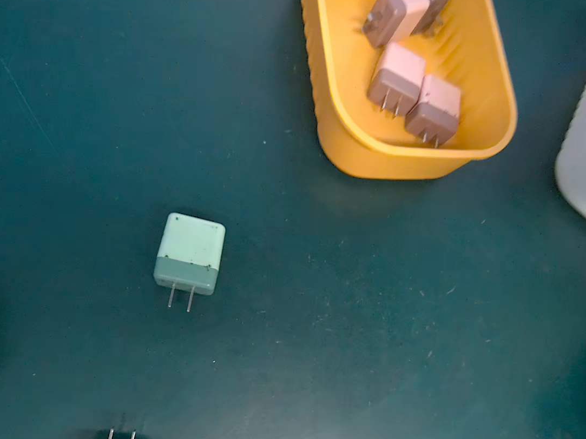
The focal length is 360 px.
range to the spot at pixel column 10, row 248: 9.5 inches
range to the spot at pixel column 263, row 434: 9.6 inches
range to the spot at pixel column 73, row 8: 11.8 inches
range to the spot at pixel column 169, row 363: 9.6 inches
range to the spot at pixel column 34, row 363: 8.9 inches
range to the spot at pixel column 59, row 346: 9.1 inches
